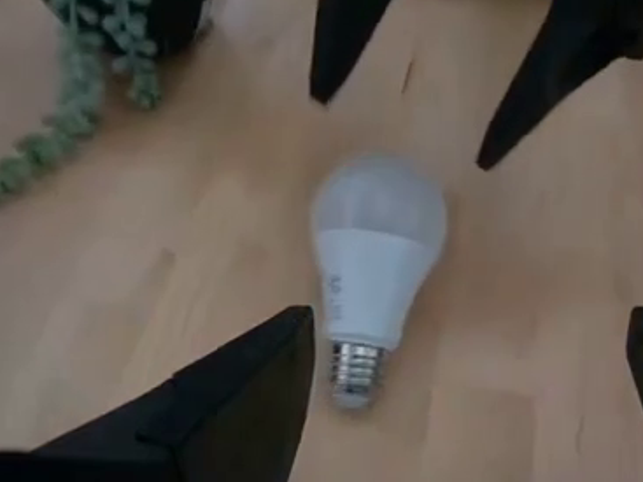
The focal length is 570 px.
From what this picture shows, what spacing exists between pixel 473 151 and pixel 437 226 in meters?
0.082

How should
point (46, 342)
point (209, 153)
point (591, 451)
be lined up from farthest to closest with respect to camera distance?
point (209, 153), point (46, 342), point (591, 451)

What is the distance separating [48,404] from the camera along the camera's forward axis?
255 mm

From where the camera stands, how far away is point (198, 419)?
68 millimetres

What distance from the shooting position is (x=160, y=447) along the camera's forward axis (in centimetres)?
6.2

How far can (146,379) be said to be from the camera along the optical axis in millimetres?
255

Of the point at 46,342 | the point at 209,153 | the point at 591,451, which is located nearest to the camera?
the point at 591,451

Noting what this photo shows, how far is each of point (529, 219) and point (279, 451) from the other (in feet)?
0.728

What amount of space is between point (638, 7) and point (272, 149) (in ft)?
0.652

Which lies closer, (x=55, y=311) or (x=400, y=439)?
(x=400, y=439)

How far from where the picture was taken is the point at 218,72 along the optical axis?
1.158 feet

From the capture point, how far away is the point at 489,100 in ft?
1.057

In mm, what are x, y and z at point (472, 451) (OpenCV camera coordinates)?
(61, 85, 223)

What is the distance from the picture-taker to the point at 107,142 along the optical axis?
33.0 cm

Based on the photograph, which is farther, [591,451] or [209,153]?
[209,153]

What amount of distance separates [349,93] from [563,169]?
130 millimetres

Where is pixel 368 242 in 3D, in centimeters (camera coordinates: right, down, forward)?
(1.9, 0.1, 22.7)

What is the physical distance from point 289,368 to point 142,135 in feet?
0.876

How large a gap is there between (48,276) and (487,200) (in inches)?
8.43

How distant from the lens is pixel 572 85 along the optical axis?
0.196m

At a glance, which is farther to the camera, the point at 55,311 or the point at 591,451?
the point at 55,311

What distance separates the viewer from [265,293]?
27.1cm

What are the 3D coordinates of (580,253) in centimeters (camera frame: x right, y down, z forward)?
(12.8, 0.6, 26.3)
